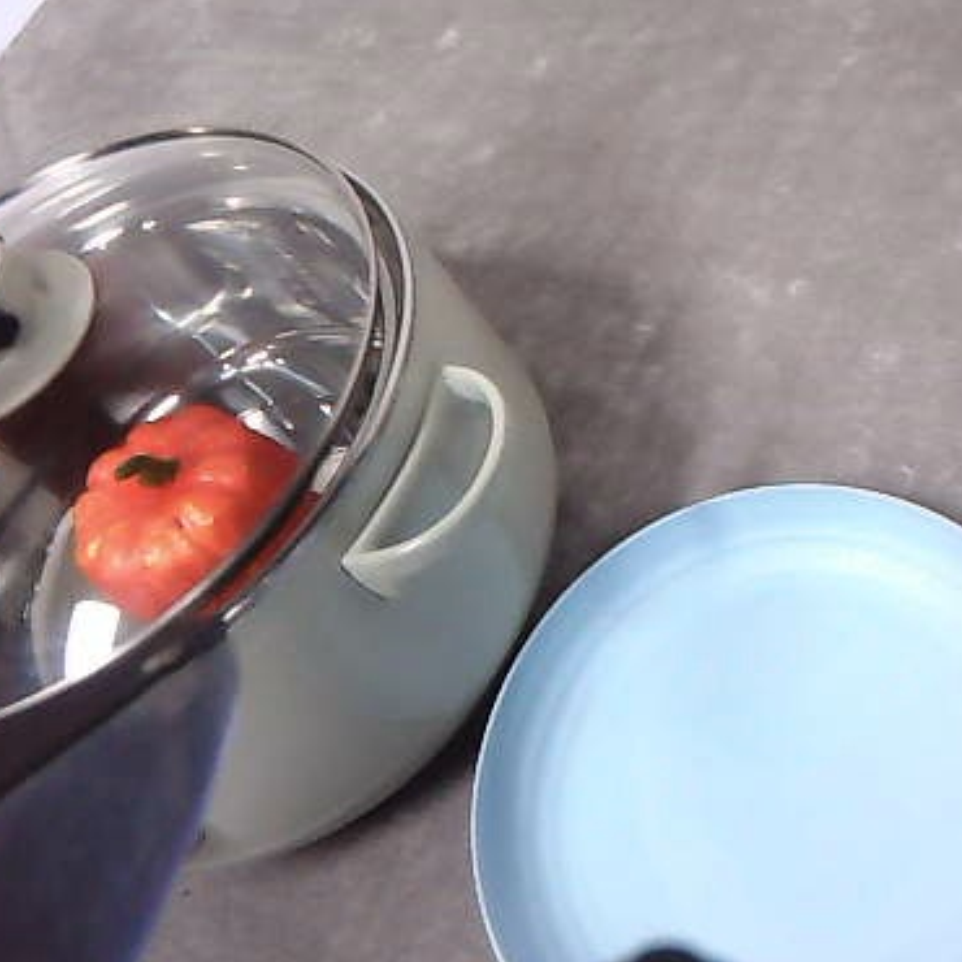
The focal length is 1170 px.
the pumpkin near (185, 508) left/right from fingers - Left by 155 mm
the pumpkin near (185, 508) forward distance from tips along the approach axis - 242 mm
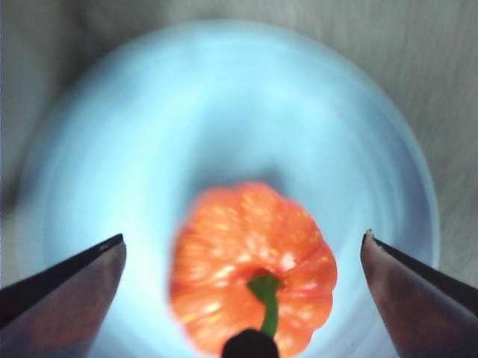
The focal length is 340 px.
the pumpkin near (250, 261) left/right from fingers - Right by 2 mm
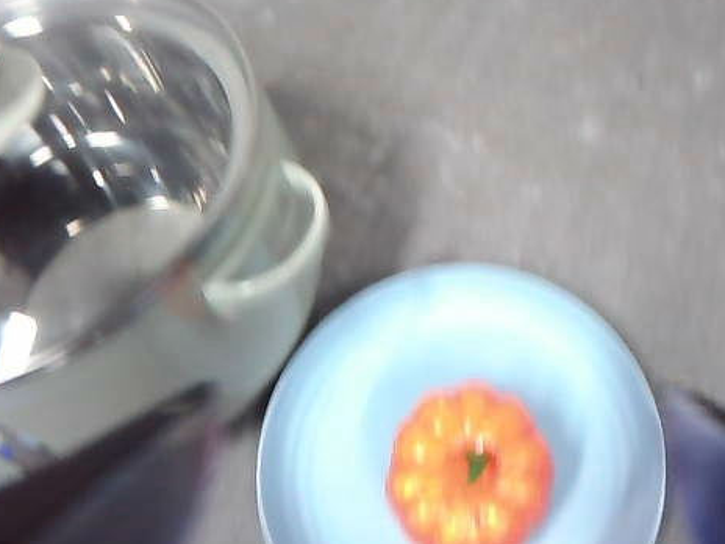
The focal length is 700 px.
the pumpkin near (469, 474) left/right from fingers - Right by 12 mm
